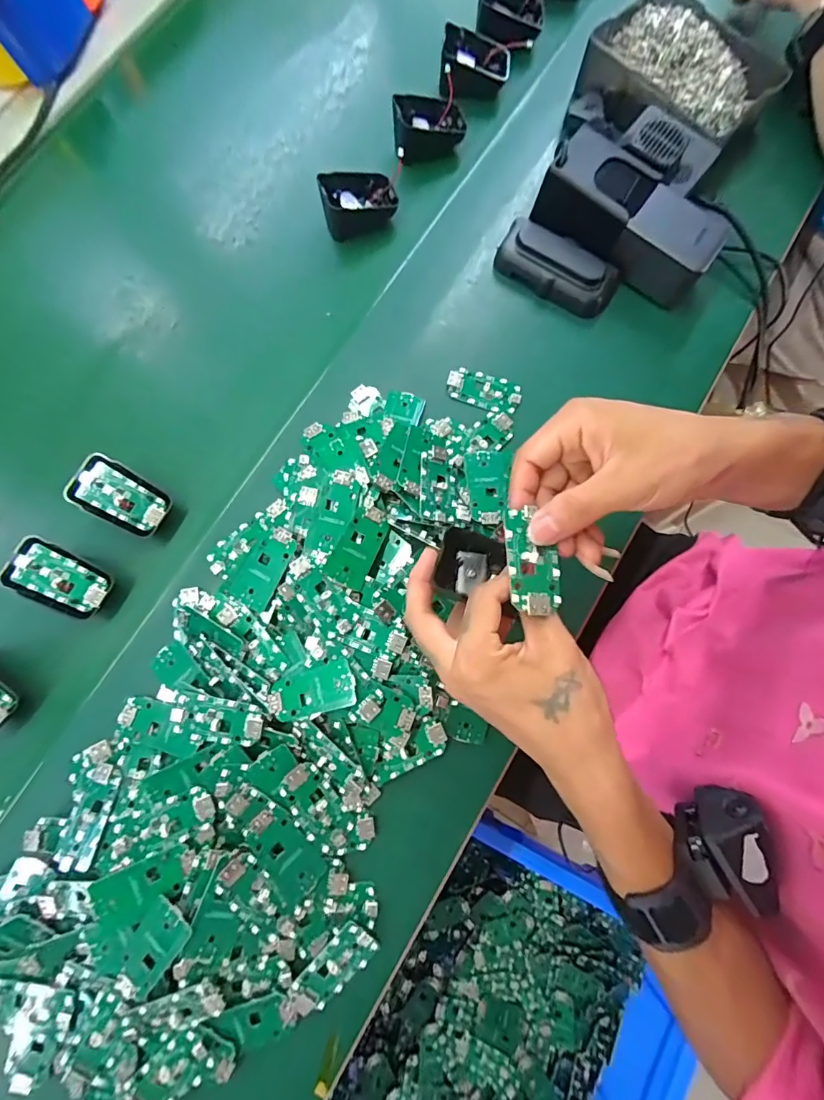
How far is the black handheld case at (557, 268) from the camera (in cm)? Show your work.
Edges: (503, 238), (610, 300)
True size ~ 10.9 cm
Size in the image = sqrt((610 - 503)**2 + (300 - 238)**2) = 124 px
Focal length ~ 470 px
Depth = focal length * true size / size in the image = 470 * 10.9 / 124 = 41.3 cm
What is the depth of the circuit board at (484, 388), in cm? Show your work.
Edges: (446, 381), (521, 403)
True size ~ 6.8 cm
Size in the image = sqrt((521 - 446)**2 + (403 - 381)**2) = 78 px
Depth = focal length * true size / size in the image = 470 * 6.8 / 78 = 41.0 cm
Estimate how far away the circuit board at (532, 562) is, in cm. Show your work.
Edges: (527, 507), (539, 617)
True size ~ 6.4 cm
Size in the image = sqrt((539 - 527)**2 + (617 - 507)**2) = 111 px
Depth = focal length * true size / size in the image = 470 * 6.4 / 111 = 27.1 cm
